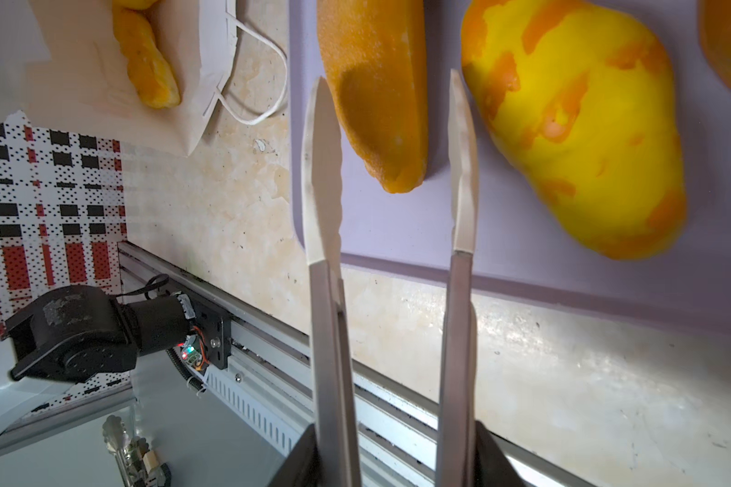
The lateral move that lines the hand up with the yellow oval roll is seven centimetres right.
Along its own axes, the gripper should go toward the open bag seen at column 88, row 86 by twenty-nine centimetres left and ten centimetres up.
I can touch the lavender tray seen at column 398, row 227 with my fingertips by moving one centimetre right, two centimetres up and fourteen centimetres forward.
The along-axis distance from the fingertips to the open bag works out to twenty-eight centimetres.
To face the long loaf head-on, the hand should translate one centimetre left and nine centimetres up.
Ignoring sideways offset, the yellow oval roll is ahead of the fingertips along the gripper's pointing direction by six centimetres.
